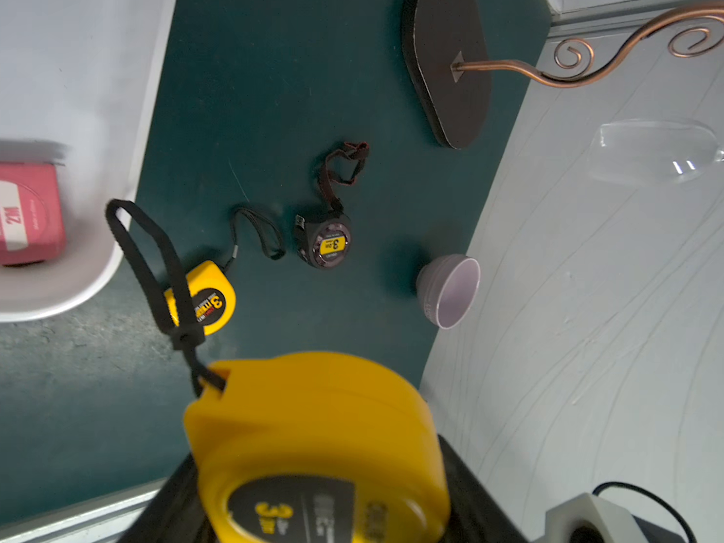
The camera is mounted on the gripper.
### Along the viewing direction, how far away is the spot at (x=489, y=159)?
about 58.8 cm

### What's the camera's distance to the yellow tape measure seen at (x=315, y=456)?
about 6.1 cm

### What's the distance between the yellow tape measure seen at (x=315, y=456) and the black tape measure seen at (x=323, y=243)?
about 29.1 cm

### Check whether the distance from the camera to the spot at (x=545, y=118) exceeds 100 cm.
no

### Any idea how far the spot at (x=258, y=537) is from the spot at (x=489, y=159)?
about 61.6 cm

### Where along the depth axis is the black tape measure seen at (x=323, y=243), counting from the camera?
about 34.3 cm

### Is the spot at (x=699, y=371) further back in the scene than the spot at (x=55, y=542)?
yes

